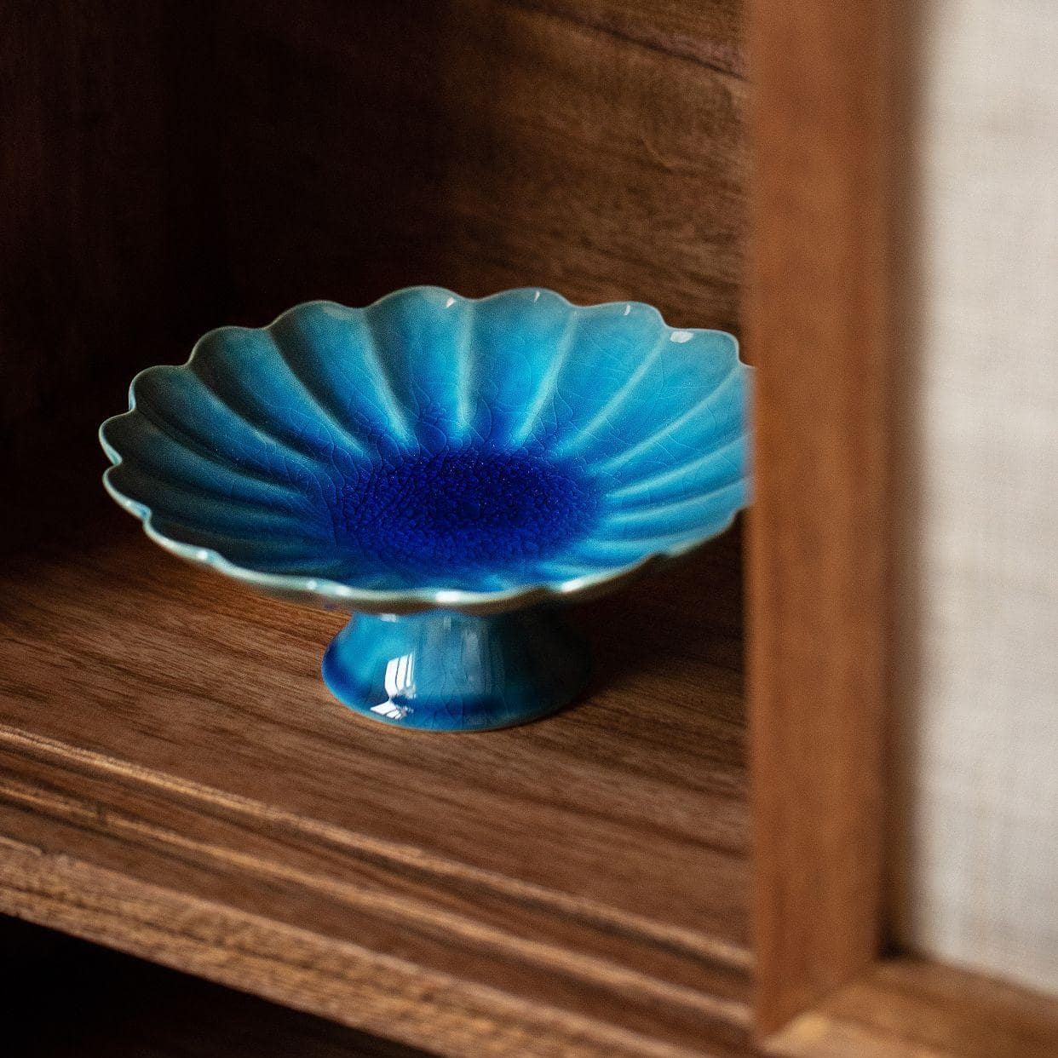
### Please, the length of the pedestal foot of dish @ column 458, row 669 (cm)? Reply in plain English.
End to end, the pedestal foot of dish @ column 458, row 669 spans about 6.6 centimeters.

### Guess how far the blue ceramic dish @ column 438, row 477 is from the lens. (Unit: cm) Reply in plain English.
The blue ceramic dish @ column 438, row 477 sits 64.0 centimeters from the camera.

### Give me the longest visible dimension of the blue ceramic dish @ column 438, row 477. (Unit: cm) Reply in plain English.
In real life, the blue ceramic dish @ column 438, row 477 is about 16.7 centimeters long.

